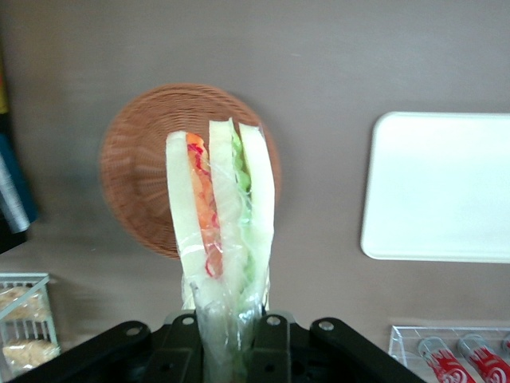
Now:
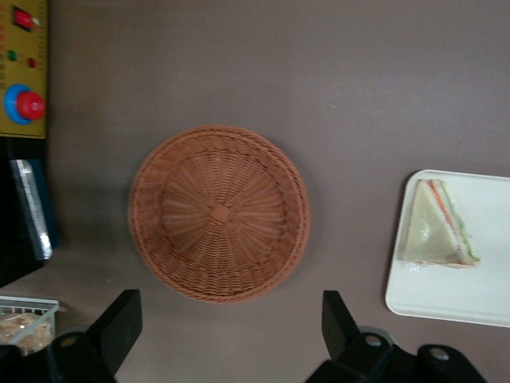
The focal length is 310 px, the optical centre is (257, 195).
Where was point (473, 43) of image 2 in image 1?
out of view
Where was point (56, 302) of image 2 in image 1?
[46, 275]
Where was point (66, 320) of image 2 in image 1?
[59, 290]
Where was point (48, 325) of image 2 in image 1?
[39, 295]
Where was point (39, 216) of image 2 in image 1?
[9, 190]
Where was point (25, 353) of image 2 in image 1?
[22, 324]
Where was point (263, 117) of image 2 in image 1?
[225, 72]
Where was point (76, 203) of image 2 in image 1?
[49, 177]
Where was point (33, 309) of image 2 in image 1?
[24, 283]
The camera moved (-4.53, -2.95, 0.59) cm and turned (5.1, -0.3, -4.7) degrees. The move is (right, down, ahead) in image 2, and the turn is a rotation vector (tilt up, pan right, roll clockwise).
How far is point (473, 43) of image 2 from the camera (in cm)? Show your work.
In image 1: out of view, so can't triangulate
Depth ≈ 48.1 cm
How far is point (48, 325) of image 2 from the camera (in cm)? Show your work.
In image 1: (39, 295)
Lens distortion: small
Without the rotation = (39, 295) rotated by (-5.1, 0.3, 4.7) degrees = (26, 307)
Disparity in x = 26 - 48 = -22 px
Pixels from centre = 26 - 257 = -231 px
Depth = (focal length × move right - pixels from centre × move ahead) / disparity = (310 × (-4.53) - (-231) × 0.59) / (-22) = (-1404.3 - (-136.29)) / (-22) = -1268.01 / (-22) = 57.6 cm
